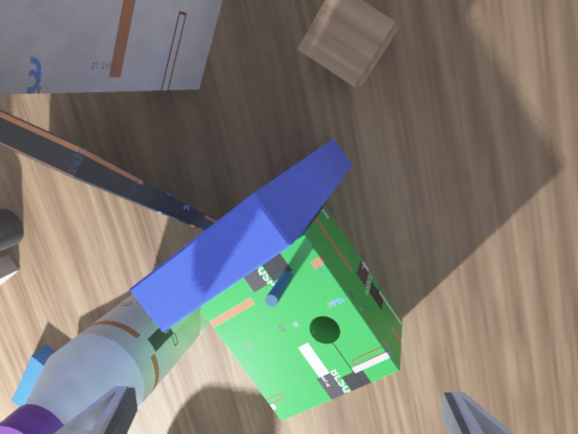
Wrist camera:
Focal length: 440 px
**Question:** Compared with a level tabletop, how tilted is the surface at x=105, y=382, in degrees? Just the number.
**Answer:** 66

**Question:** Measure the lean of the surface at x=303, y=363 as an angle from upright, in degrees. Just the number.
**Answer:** 90

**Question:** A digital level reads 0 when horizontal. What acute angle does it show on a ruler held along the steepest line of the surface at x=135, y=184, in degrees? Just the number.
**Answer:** 90

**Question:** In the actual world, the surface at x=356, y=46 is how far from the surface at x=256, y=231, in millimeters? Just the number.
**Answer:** 113

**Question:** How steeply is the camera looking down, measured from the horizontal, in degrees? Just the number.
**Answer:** 67

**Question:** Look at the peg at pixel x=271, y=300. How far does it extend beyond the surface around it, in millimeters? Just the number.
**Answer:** 26

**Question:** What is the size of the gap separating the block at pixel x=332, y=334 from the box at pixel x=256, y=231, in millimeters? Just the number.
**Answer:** 9

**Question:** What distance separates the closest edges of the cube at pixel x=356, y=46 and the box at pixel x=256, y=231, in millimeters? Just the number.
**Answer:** 30

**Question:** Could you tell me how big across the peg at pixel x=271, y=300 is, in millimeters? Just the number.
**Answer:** 6

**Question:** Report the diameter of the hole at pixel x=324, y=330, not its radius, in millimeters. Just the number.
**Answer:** 15

